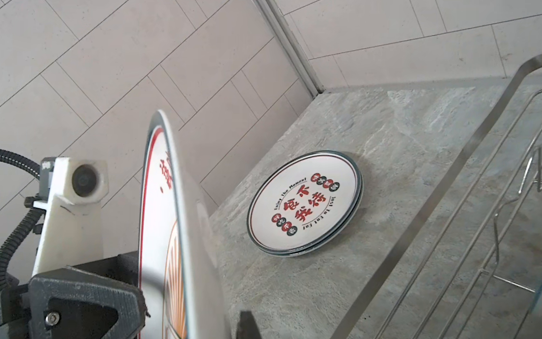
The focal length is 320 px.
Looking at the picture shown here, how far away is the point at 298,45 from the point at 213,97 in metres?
0.254

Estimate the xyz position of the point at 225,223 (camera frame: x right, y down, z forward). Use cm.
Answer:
(-9.8, 10.4, 66.5)

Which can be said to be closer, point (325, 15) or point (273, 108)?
point (325, 15)

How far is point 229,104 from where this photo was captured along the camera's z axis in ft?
2.525

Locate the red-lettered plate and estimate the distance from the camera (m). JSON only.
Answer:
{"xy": [305, 203], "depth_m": 0.558}

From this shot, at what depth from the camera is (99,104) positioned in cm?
61.2

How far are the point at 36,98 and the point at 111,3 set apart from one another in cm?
23.0

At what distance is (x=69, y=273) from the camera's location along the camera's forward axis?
0.562 ft

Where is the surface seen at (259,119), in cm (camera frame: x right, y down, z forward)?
(-3.6, -11.7, 82.1)

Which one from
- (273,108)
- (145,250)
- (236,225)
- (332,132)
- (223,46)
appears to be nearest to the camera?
(145,250)

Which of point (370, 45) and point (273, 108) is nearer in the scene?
point (370, 45)

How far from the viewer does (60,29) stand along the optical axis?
55.3 cm

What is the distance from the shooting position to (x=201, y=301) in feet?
0.229

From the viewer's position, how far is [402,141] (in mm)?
559

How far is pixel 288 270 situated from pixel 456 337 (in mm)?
213

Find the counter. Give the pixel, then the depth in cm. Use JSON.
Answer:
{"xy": [394, 135], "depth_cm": 57.7}

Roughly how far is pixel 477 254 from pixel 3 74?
0.752 metres

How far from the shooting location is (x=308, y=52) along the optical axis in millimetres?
818

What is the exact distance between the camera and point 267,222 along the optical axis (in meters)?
0.570
